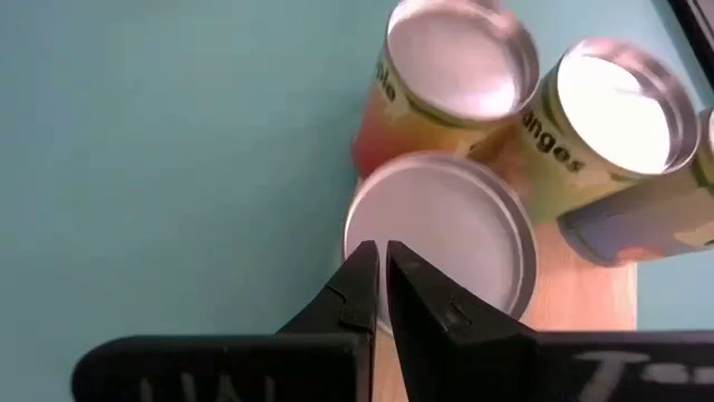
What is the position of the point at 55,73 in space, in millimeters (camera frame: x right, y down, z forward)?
(-216, -91, 257)

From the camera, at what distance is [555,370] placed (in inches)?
1.42

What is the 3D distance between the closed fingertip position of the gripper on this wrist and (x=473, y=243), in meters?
0.040

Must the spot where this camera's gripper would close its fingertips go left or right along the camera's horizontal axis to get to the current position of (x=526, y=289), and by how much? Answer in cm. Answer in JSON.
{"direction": "right", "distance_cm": 5.0}

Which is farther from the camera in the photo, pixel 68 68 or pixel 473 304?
pixel 68 68

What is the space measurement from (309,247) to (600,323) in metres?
0.191

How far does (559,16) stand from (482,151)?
283mm

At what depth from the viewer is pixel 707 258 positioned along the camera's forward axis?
303 millimetres

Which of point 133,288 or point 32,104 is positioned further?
point 32,104

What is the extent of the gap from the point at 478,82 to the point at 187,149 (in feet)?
0.659

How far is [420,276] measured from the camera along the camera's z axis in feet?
0.263

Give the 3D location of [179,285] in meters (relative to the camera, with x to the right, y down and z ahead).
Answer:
(-0.112, 0.053, 0.227)

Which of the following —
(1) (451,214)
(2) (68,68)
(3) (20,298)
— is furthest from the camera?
(2) (68,68)

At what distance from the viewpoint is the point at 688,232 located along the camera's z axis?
0.568 feet

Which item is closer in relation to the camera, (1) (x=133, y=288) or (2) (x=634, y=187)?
(2) (x=634, y=187)

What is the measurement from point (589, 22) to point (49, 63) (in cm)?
48.2

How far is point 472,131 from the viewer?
0.150 metres

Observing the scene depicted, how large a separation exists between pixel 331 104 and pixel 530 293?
210 mm

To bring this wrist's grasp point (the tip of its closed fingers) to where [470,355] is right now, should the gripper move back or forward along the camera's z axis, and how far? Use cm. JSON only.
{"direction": "back", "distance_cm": 5.9}

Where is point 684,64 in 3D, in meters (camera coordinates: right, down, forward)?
(0.343, -0.142, 0.375)

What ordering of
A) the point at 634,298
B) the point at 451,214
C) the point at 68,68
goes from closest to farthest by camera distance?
the point at 451,214
the point at 634,298
the point at 68,68

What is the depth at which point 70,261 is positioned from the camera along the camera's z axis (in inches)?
8.67

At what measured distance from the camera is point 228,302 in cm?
22.8

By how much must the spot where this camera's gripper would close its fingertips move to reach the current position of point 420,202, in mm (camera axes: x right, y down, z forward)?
(13, -18, 25)

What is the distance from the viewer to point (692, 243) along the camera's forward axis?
0.178m

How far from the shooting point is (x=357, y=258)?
0.091m
